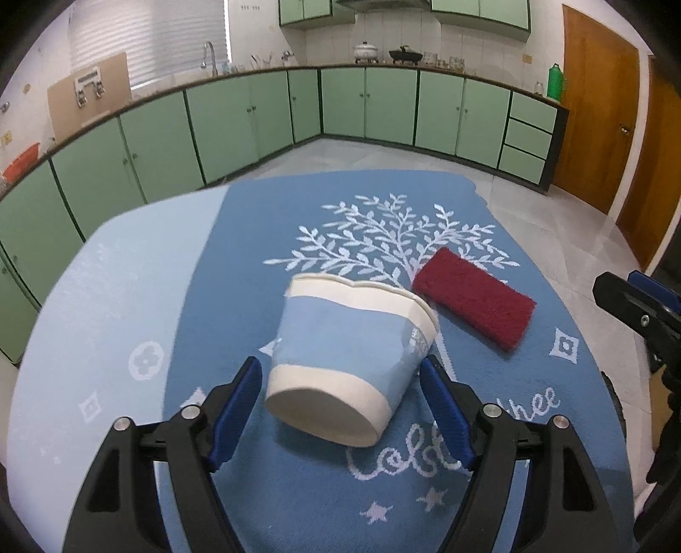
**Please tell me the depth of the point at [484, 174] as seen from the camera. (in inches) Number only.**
66.2

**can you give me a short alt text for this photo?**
a gripper reaches around a tilted paper cup on a table in a kitchen with green cabinets.

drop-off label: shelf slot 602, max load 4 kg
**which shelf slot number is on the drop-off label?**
slot 602

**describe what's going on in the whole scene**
a two-fingered gripper is positioned around a blue and white cup above a table with a patterned blue cover, and a dark red sponge-like pad lies nearby. behind it is a kitchen with green cabinets, a long counter and wooden doors.

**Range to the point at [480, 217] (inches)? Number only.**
9.5

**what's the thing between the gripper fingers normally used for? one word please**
drinking

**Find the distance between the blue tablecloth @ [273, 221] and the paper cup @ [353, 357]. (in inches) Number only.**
7.3

